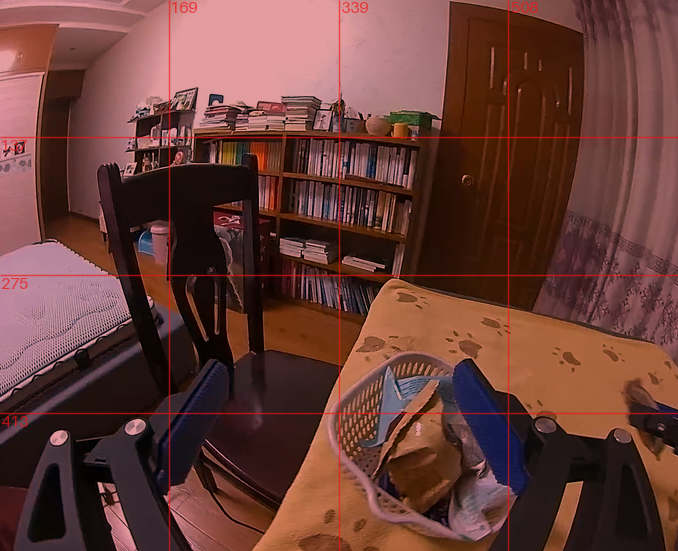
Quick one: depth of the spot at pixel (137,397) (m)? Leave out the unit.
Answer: 0.92
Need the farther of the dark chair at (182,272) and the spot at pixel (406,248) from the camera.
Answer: spot at pixel (406,248)
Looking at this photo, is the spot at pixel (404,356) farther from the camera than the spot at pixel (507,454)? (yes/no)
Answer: Yes.
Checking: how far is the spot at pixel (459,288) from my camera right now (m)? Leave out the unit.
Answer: 1.80
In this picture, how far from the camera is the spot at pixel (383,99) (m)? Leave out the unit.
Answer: 1.59
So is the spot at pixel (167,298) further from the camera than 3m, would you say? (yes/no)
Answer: No.
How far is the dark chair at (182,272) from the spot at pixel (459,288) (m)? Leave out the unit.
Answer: 1.63
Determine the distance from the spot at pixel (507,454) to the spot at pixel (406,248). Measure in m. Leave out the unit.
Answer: 1.65
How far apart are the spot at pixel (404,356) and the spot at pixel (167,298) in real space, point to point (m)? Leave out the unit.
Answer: 1.95
